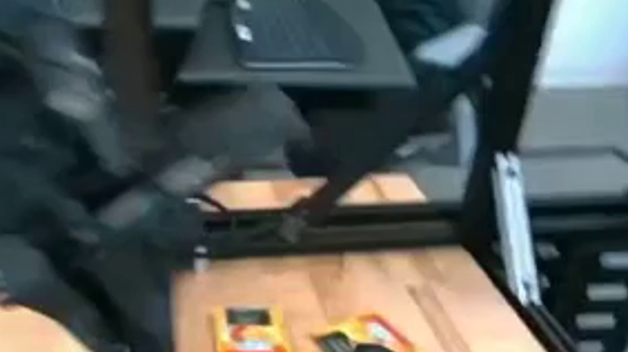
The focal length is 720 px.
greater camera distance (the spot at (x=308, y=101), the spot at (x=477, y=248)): the spot at (x=308, y=101)
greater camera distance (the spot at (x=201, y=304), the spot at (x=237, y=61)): the spot at (x=237, y=61)
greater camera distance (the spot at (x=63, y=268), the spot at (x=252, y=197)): the spot at (x=252, y=197)
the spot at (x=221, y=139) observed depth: 9.8 inches
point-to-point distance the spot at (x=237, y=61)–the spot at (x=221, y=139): 34.8 inches
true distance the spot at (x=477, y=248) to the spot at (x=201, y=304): 12.3 inches
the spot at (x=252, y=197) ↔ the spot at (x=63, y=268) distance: 24.0 inches
